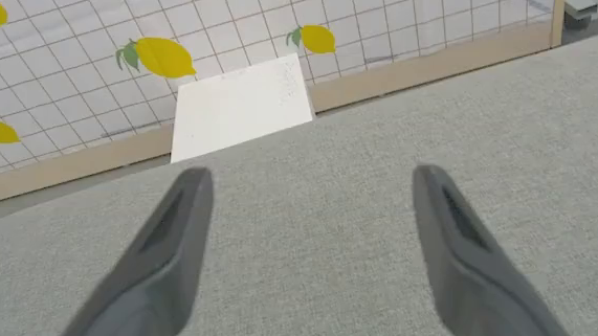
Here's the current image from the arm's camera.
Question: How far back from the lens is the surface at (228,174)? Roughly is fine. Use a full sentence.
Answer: From the viewpoint of this photo, the surface at (228,174) is 38 cm away.

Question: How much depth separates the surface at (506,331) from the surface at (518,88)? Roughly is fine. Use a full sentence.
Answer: The camera's distance to the surface at (518,88) is greater than its distance to the surface at (506,331) by 29 cm.

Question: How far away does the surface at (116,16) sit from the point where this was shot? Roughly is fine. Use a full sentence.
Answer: The surface at (116,16) sits 81 cm from the camera.

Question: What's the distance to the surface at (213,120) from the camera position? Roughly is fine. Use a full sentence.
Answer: The camera is separated from the surface at (213,120) by 82 cm.

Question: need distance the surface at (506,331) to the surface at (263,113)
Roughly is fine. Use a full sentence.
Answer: Measured point to point, the surface at (506,331) and the surface at (263,113) are 73 cm apart.

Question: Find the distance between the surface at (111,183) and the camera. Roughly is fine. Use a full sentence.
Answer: The distance from the camera to the surface at (111,183) is 42 cm.

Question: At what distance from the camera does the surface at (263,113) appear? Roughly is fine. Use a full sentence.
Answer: The distance from the camera to the surface at (263,113) is 79 cm.

